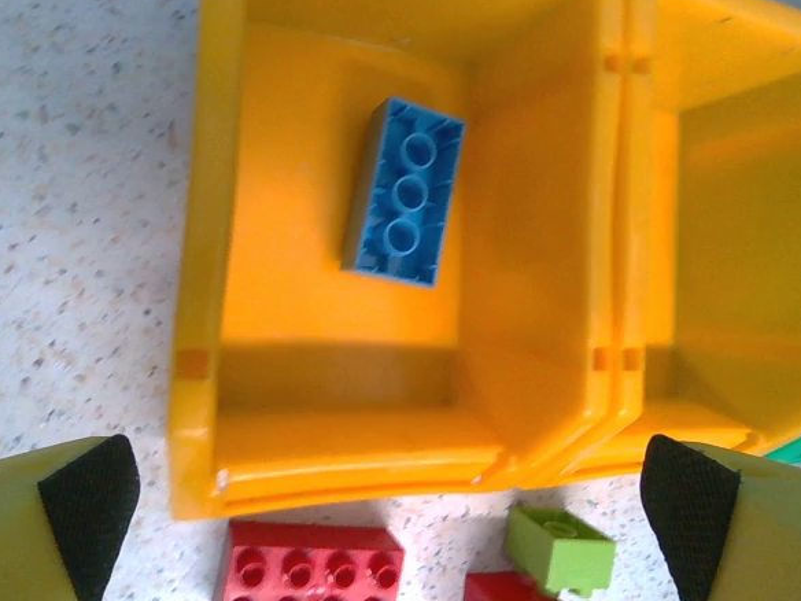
Q1. Distance the end effector must still advance to draw level with the small green brick near (558, 546)?
(a) 0.143 meters (b) 0.068 meters
A1. (b) 0.068 meters

Q2. Distance the end effector must still advance to draw level with the red brick near (312, 567)?
(a) 0.101 meters (b) 0.048 meters
A2. (b) 0.048 meters

Q3. You're trying to reach the red brick near (312, 567). Move left or right?
(a) left (b) right
A3. (a) left

Q4. What planar nudge makes the fingers point straight at the small green brick near (558, 546)?
(a) right by 0.066 meters, down by 0.116 meters (b) left by 0.066 meters, up by 0.116 meters (c) left by 0.066 meters, down by 0.116 meters (d) right by 0.066 meters, up by 0.116 meters
A4. (a) right by 0.066 meters, down by 0.116 meters

Q5. Estimate the vertical offset, in the tool frame, from the end-effector axis to the red brick near (312, 567).
(a) up by 0.100 meters (b) down by 0.100 meters
A5. (b) down by 0.100 meters

